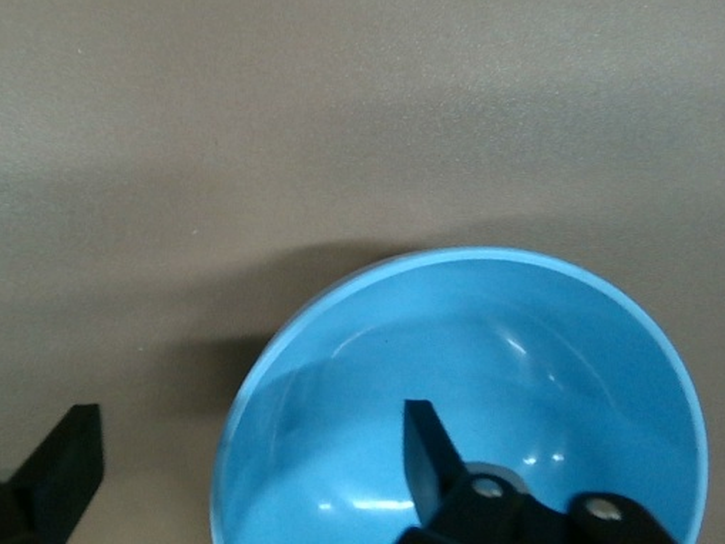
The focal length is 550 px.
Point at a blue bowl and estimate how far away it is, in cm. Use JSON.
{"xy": [513, 375], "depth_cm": 19.2}
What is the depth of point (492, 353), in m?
0.191
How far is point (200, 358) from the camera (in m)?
0.196
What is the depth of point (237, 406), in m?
0.142
